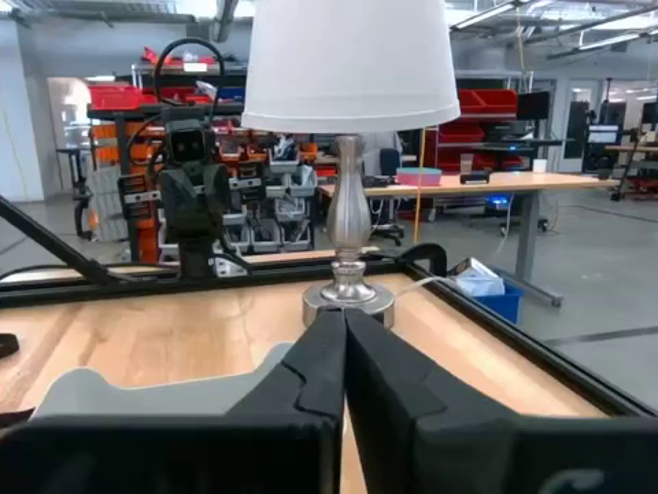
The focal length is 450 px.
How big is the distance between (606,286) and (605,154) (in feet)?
8.62

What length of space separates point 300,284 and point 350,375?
59.9 cm

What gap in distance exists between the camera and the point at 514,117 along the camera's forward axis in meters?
3.45

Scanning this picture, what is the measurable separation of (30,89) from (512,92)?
444.9 cm

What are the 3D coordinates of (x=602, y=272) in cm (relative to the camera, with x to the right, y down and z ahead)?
(168.4, 15.7, 286.0)

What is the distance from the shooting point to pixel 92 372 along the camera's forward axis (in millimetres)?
313

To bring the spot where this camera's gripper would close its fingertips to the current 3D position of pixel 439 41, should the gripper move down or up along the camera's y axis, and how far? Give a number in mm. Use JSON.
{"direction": "up", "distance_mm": 216}

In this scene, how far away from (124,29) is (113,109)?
302.5 centimetres

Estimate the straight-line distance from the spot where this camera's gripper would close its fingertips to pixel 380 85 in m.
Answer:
0.34

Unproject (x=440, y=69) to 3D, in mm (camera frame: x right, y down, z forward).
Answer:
(107, -172, 438)

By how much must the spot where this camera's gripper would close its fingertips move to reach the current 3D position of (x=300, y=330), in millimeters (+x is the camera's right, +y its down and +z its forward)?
(-38, 83, 435)

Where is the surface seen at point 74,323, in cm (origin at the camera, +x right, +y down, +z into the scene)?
(-32.9, 9.9, 55.2)

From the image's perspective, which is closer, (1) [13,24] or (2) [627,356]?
(2) [627,356]

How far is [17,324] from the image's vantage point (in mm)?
543

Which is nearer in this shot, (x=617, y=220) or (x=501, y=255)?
(x=501, y=255)

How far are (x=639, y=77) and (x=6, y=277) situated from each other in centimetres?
569.8

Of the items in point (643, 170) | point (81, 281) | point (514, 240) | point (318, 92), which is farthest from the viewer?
point (643, 170)

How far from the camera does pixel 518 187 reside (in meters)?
2.20

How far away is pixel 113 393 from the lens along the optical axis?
0.32 m

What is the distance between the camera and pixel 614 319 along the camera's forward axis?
2232 millimetres

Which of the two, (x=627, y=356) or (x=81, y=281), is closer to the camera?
(x=81, y=281)

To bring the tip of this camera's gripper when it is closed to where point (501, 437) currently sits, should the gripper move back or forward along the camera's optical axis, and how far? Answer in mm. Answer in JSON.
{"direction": "back", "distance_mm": 72}

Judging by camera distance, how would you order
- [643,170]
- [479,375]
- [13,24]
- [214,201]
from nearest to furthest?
1. [479,375]
2. [214,201]
3. [13,24]
4. [643,170]

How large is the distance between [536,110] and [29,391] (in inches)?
146.48

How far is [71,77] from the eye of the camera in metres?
4.36

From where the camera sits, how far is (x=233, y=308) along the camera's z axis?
605 mm

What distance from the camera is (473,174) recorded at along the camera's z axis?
238.5cm
